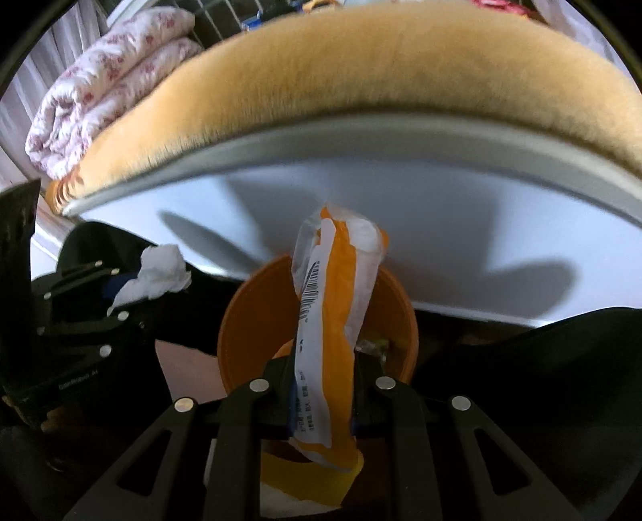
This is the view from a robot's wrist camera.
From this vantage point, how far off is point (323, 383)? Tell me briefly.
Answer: 7 cm or so.
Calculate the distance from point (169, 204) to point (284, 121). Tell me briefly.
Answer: 27 cm or so.
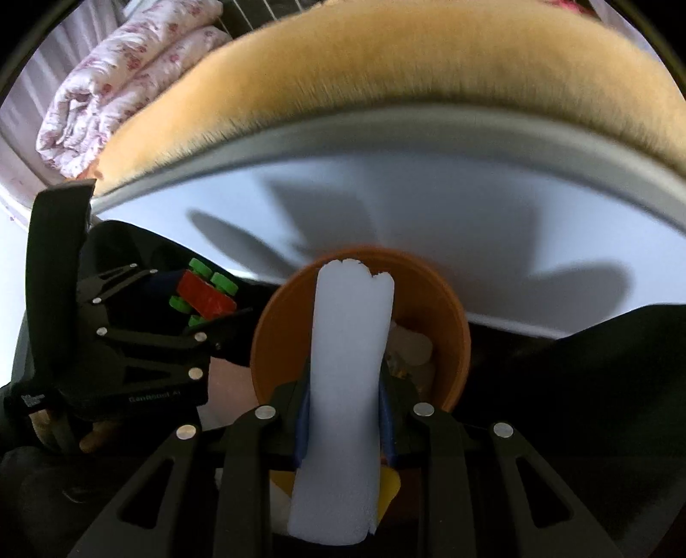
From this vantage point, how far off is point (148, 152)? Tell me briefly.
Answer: 16 cm or so.
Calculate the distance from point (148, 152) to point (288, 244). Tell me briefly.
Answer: 23 cm or so.
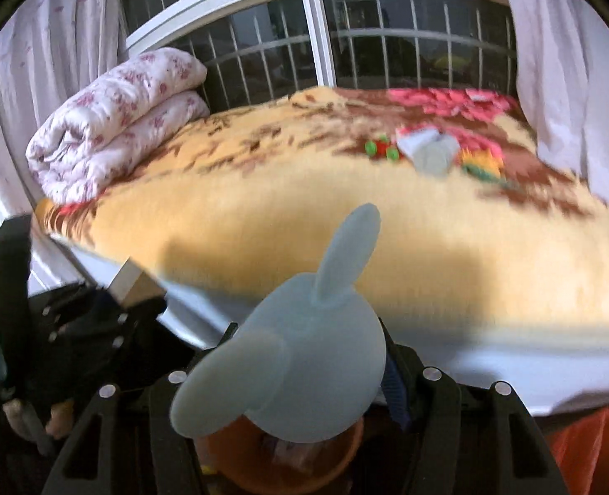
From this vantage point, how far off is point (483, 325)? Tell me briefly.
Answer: 15 cm or so.
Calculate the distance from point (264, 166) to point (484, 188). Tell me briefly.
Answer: 31 cm or so.
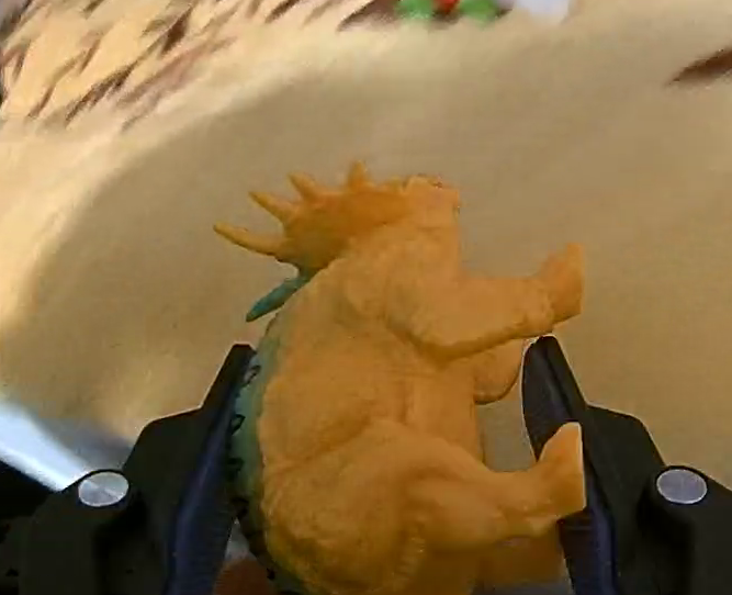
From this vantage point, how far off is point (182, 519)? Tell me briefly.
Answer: 8 cm or so.
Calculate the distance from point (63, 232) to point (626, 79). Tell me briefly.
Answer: 25 cm or so.
